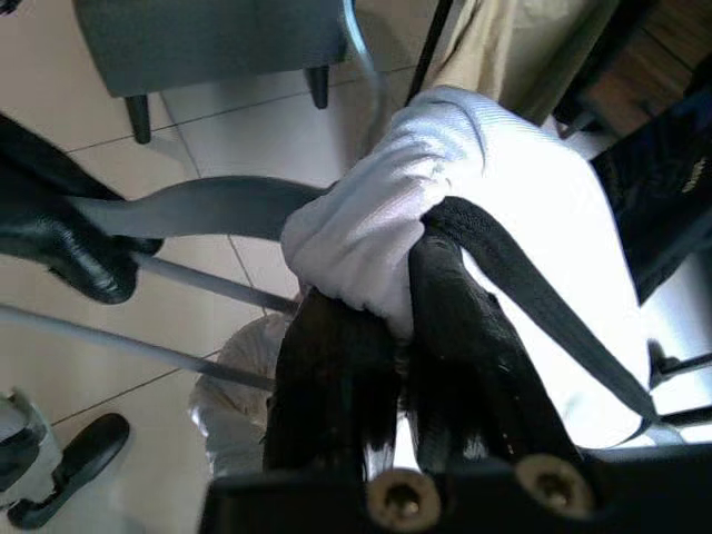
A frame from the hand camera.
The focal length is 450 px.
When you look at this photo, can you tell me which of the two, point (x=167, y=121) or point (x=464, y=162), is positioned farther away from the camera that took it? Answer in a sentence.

From the camera's viewpoint, the farther of point (x=167, y=121) and point (x=464, y=162) is point (x=167, y=121).

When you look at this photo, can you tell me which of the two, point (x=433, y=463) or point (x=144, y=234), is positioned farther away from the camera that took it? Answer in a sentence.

From the camera's viewpoint, the farther of point (x=433, y=463) and point (x=144, y=234) is point (x=144, y=234).

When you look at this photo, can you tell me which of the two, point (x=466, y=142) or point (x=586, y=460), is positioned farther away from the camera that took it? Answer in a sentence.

From the camera's viewpoint, the farther of point (x=466, y=142) and point (x=586, y=460) is point (x=466, y=142).

